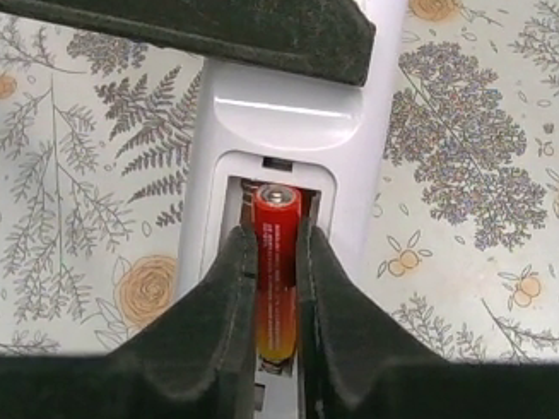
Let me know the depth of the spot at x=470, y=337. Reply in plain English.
The range from the camera to the spot at x=470, y=337 is 0.332 metres.
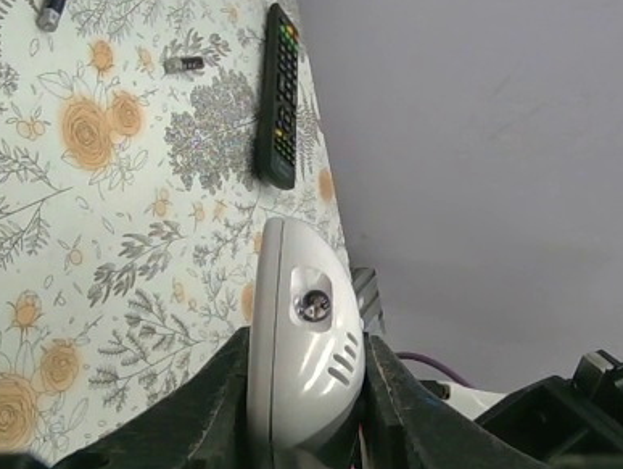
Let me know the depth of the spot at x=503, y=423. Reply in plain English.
The range from the camera to the spot at x=503, y=423 is 0.210 metres.
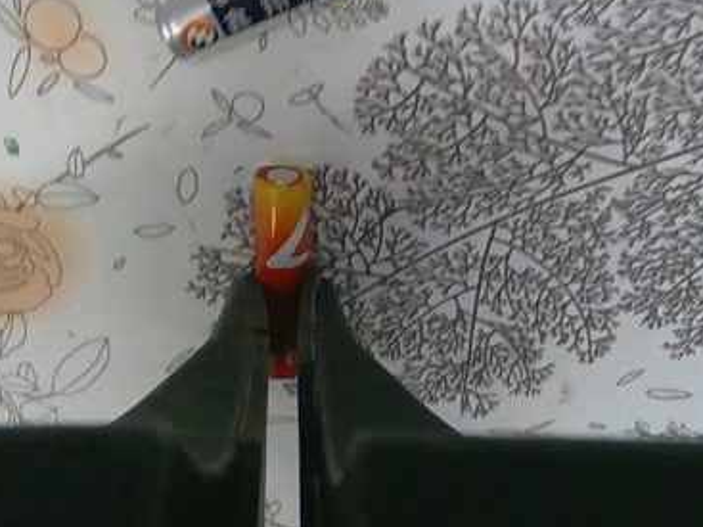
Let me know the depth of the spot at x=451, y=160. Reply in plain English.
The range from the camera to the spot at x=451, y=160 is 0.137 metres.
